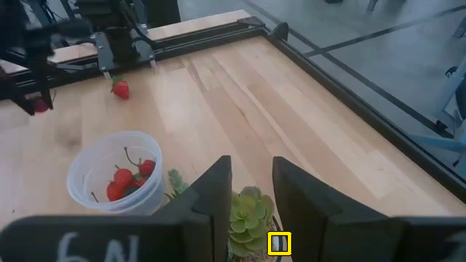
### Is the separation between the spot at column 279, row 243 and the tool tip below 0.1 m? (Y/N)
N

